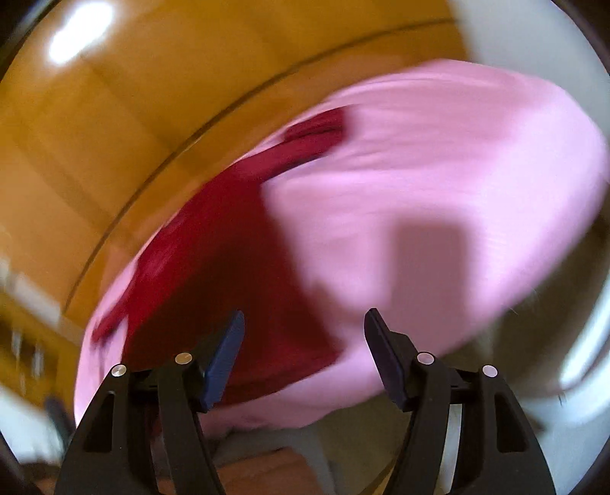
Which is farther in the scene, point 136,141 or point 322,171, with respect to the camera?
point 136,141

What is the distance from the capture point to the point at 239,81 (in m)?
0.464

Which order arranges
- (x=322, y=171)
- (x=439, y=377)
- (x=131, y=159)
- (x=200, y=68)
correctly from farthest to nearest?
(x=131, y=159) > (x=200, y=68) > (x=322, y=171) > (x=439, y=377)

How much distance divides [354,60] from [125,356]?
0.899 metres

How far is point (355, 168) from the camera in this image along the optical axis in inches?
12.03

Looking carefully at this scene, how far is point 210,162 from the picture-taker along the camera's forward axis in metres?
0.590

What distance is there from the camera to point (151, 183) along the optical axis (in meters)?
0.557

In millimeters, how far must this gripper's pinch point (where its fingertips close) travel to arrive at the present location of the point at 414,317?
106

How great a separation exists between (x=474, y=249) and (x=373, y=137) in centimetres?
24.3

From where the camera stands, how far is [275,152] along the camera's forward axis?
16.02 inches

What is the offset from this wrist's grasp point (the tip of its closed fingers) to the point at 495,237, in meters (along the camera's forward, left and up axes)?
(0.046, -0.188, 0.046)

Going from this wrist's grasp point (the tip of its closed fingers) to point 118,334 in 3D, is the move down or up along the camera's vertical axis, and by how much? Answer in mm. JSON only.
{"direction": "down", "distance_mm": 166}

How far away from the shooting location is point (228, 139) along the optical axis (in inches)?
22.20

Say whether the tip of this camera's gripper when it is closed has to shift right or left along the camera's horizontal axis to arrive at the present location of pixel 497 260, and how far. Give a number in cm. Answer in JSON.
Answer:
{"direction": "right", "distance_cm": 18.0}

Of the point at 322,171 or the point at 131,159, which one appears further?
the point at 131,159

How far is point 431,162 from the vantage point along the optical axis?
257 millimetres

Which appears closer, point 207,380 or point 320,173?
point 207,380

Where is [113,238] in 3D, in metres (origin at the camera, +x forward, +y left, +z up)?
(0.603, 0.681, 0.026)

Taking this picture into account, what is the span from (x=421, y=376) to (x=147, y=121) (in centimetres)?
70.4

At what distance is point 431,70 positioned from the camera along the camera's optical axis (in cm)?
40.2

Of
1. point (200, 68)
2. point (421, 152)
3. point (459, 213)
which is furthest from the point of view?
point (200, 68)

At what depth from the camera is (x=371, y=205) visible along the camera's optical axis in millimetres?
263

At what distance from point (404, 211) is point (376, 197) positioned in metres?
0.041

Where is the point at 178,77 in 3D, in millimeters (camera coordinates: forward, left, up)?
(395, 323, 424)

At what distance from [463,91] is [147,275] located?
0.765 metres

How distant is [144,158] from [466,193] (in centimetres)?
72.7

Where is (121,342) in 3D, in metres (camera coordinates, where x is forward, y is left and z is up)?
(0.335, 0.389, -0.202)
